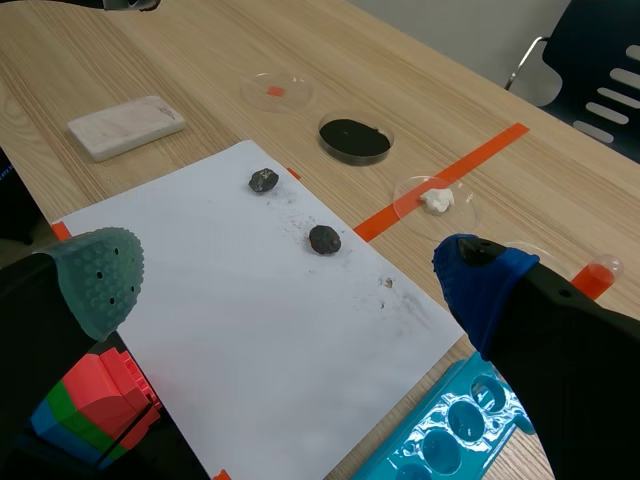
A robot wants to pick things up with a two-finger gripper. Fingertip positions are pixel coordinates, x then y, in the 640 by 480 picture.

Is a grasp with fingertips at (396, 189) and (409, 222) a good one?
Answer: No

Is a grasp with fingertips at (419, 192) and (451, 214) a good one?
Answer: Yes

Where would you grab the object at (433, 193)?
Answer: [[426, 183], [449, 225]]

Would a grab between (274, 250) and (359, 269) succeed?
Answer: No

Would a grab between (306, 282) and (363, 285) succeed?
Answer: No

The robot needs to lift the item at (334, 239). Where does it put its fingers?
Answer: [[290, 232], [359, 251]]

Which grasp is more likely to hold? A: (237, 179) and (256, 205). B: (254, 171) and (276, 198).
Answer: B

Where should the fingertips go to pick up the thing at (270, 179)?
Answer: [[248, 195], [283, 181]]

